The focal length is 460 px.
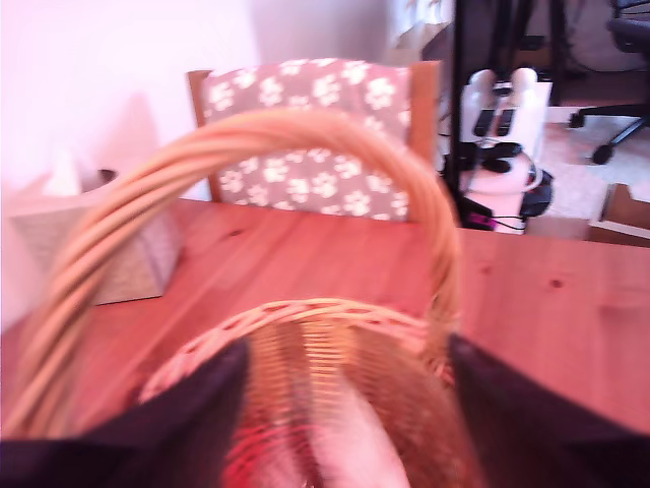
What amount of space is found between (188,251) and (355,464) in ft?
1.20

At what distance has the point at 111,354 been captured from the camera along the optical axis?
17.37 inches

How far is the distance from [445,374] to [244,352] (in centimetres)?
14.7

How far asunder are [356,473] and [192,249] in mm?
370

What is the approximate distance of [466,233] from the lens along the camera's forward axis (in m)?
0.52

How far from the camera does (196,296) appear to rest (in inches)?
19.37

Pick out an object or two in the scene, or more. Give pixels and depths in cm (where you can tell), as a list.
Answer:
- paw-print cushion (323, 181)
- tissue box (138, 260): 46.7 cm

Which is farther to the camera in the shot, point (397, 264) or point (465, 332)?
point (397, 264)

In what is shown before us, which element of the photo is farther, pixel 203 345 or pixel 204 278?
pixel 204 278

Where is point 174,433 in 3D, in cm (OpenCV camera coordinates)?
(-3.0, 3.5, 8.7)

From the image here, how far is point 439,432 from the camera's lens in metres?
0.26

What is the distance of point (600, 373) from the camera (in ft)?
1.14

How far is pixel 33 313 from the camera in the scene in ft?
1.69

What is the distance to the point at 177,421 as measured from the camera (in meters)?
0.09

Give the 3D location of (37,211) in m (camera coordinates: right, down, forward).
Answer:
(-0.275, -0.035, 0.430)

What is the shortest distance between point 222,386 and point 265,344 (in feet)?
0.57

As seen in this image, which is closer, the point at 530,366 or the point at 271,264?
the point at 530,366

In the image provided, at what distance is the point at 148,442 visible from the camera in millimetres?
80
